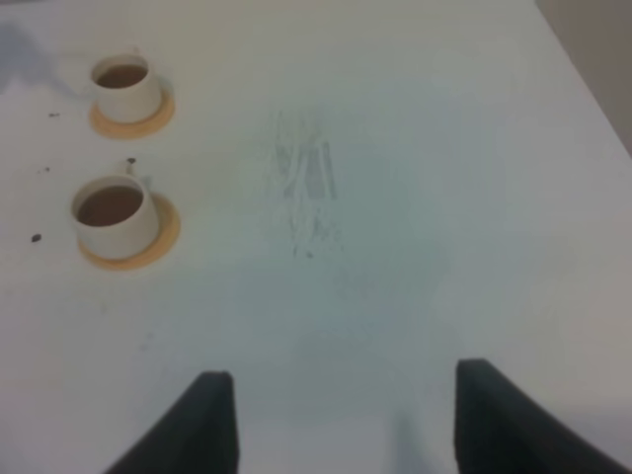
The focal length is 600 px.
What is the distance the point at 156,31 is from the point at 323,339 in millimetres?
397

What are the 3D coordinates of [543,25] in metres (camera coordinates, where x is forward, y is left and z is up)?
(0.613, -0.228, 0.215)

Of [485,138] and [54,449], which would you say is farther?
[485,138]

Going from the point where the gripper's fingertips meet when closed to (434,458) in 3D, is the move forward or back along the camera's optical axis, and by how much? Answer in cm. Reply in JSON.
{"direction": "forward", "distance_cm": 23.0}

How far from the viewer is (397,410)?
0.368 m

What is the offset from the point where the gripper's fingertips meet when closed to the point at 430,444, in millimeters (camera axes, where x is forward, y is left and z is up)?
(235, -63, -91)

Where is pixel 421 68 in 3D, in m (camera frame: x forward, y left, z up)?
(0.576, -0.098, 0.162)

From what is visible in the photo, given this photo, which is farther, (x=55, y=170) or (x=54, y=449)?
(x=55, y=170)

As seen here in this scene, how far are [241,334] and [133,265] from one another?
0.099m

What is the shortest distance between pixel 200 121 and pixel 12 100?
0.593 feet

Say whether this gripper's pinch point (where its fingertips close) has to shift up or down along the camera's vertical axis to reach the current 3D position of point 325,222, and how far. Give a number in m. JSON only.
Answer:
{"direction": "up", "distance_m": 0.042}

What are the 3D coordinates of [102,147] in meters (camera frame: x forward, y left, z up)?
(0.519, 0.185, 0.078)

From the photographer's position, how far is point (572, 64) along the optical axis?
1.896 feet

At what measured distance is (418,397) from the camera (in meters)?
0.373

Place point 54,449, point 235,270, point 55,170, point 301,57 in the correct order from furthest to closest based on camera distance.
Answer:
point 301,57 → point 55,170 → point 235,270 → point 54,449

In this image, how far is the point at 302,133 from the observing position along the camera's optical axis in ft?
1.720

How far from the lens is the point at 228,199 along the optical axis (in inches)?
18.84

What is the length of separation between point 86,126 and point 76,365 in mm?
236

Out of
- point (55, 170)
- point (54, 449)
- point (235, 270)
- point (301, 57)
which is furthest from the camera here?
point (301, 57)

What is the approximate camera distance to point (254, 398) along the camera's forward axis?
14.76 inches

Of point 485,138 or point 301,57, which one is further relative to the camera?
point 301,57

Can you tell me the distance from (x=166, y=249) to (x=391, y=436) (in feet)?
0.689

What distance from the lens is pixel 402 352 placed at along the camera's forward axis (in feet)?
1.287

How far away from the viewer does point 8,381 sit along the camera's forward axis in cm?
38.6

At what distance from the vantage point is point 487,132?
51.9 centimetres

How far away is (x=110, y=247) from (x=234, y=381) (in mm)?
130

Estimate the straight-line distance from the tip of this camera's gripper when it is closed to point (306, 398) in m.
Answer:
0.264
